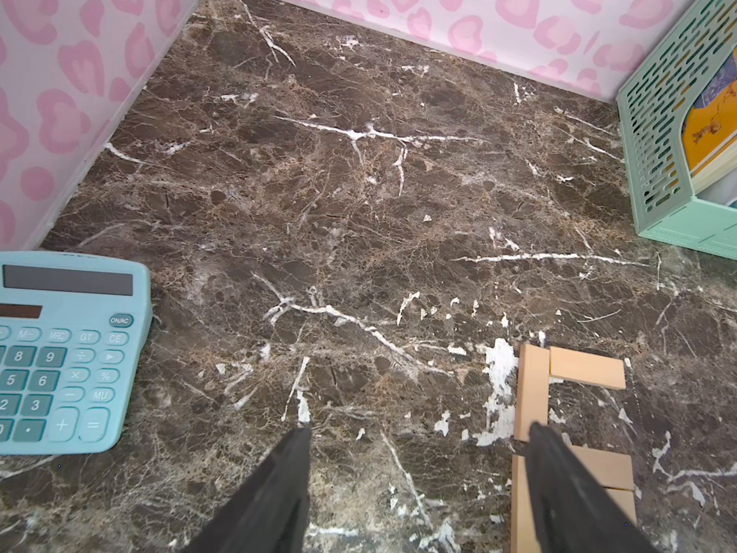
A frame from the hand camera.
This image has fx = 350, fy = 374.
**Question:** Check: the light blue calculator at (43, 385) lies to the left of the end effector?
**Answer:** Yes.

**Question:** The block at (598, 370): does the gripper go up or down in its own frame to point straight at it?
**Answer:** down

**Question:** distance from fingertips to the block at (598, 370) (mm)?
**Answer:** 354

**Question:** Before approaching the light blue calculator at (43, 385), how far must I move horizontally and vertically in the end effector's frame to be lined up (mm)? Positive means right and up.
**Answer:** [-293, -123]

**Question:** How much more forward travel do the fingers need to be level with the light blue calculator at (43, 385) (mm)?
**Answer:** 134

